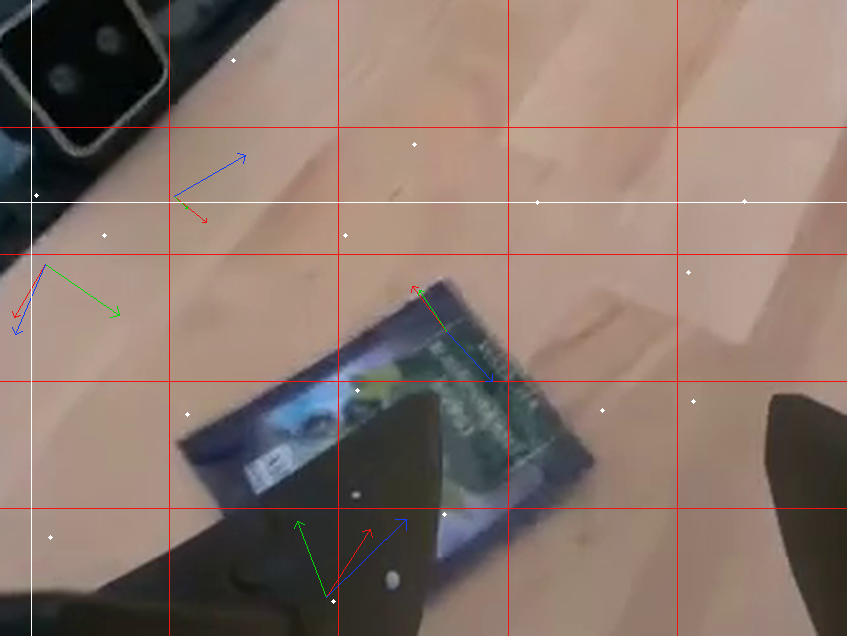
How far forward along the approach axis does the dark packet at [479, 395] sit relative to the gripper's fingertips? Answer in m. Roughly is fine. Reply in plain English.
Around 0.08 m to go.
